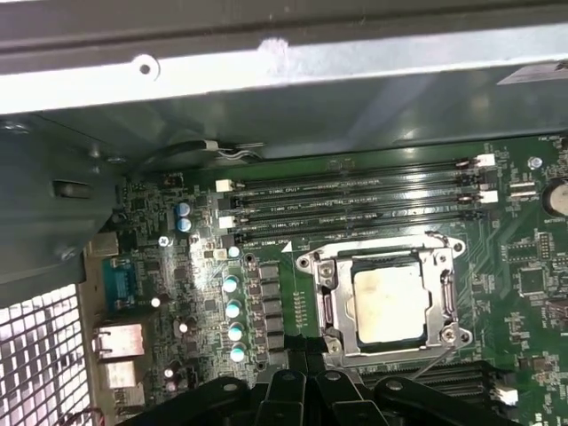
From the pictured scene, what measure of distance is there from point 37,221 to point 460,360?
0.236 m

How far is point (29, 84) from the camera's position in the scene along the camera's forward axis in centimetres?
6.1

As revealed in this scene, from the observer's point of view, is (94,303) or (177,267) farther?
(177,267)

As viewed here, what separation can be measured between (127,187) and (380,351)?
0.183 meters

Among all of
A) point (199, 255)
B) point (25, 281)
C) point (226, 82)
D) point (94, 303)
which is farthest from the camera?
point (199, 255)

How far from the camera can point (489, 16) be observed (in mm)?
63

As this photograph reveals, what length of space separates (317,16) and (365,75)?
0.013 meters

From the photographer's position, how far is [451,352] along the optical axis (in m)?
0.216

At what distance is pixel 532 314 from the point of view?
0.716 feet

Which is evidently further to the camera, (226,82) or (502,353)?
(502,353)

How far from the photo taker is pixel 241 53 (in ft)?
0.204

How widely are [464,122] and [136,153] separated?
157 millimetres

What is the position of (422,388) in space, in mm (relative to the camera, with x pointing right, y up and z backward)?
(42, -52, -106)

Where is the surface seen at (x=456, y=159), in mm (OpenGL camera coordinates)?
(105, 35, -213)

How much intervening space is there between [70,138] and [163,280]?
11.3 cm

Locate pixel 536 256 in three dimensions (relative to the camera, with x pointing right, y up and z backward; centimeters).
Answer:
(15.8, -2.5, -21.7)

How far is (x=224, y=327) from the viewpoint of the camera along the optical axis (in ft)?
0.708

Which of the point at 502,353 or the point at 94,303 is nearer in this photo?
the point at 94,303

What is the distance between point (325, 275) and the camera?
212mm

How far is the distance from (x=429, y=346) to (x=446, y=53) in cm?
19.3

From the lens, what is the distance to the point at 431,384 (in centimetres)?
21.6

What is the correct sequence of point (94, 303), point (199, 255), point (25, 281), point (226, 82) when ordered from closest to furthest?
1. point (226, 82)
2. point (25, 281)
3. point (94, 303)
4. point (199, 255)

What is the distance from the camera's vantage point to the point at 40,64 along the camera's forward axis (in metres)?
0.061
